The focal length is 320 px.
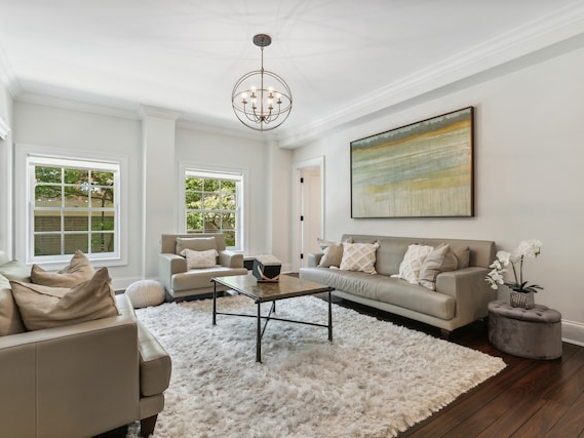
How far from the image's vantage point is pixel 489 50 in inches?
120

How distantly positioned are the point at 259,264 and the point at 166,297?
6.23 feet

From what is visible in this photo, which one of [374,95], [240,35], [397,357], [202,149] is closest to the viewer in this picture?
[397,357]

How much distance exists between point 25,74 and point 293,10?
3343 millimetres

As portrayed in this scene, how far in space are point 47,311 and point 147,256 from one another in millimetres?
3560

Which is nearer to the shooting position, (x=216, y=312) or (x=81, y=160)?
(x=216, y=312)

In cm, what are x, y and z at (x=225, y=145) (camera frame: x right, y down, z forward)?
(-123, -137, 582)

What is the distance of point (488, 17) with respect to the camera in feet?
8.72

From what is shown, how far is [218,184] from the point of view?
589cm

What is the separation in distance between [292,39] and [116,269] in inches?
161

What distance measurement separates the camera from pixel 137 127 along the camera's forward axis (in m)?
4.99

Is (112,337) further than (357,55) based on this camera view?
No

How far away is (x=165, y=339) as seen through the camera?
278 cm

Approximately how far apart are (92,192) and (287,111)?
319 cm

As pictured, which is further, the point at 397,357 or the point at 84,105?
the point at 84,105

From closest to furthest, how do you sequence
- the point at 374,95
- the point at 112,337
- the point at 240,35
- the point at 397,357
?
1. the point at 112,337
2. the point at 397,357
3. the point at 240,35
4. the point at 374,95

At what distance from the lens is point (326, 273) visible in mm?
4099

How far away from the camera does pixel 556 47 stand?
9.07ft

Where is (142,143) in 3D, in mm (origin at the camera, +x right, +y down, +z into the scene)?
(-2382, -1207, 4988)

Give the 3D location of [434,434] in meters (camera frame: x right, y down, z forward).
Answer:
(0.73, 1.10, 1.63)

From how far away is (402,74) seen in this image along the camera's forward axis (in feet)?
12.1

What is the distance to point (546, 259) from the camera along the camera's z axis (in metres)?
2.97

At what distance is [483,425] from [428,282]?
60.4 inches
